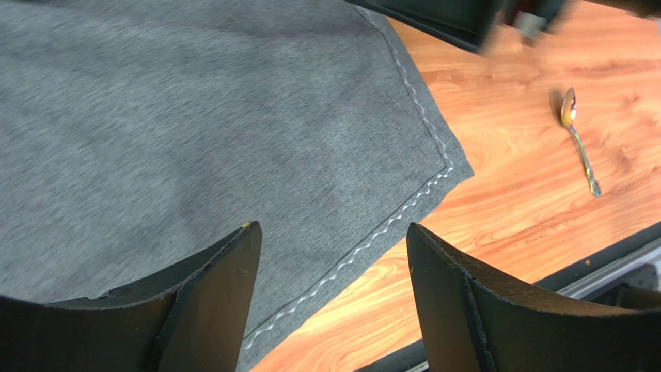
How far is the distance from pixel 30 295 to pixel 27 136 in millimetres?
108

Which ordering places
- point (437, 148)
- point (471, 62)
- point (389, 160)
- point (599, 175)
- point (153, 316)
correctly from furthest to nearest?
point (599, 175) → point (471, 62) → point (437, 148) → point (389, 160) → point (153, 316)

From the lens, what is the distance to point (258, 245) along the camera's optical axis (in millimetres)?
146

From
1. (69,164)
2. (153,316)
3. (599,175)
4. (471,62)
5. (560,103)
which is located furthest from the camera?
(599,175)

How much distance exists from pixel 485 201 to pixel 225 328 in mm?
358

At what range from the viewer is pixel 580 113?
46.7 cm

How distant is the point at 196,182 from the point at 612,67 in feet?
1.991

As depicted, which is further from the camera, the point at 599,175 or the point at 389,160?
the point at 599,175

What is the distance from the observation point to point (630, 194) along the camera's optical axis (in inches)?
20.09

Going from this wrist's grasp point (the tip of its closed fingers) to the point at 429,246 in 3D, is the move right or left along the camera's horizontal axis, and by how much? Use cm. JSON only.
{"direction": "right", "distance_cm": 3.3}

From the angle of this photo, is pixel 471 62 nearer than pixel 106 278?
No

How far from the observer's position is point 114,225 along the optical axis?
243 millimetres

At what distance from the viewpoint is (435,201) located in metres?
0.361

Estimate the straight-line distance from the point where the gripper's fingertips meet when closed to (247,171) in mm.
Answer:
155

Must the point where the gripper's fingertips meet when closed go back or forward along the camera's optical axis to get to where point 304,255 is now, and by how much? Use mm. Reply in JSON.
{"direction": "forward", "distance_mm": 152}

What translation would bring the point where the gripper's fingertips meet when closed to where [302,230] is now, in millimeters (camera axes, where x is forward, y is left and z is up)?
(152, 28, -18)

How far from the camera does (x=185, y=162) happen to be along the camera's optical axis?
0.862 feet

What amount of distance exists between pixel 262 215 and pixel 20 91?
0.185 meters

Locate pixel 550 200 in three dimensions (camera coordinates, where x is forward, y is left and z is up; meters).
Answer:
(0.436, -0.282, -0.015)

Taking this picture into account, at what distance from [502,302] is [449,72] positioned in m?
0.357

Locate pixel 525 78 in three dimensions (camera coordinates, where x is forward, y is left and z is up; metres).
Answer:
(0.425, -0.243, 0.141)

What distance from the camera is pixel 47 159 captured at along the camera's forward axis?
0.749 feet

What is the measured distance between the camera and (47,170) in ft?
0.749

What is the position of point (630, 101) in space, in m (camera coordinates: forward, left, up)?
(0.518, -0.461, 0.138)

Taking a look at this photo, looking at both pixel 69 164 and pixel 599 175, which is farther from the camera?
pixel 599 175

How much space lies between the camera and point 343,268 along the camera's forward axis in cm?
31.5

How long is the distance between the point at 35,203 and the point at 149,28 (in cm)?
14.9
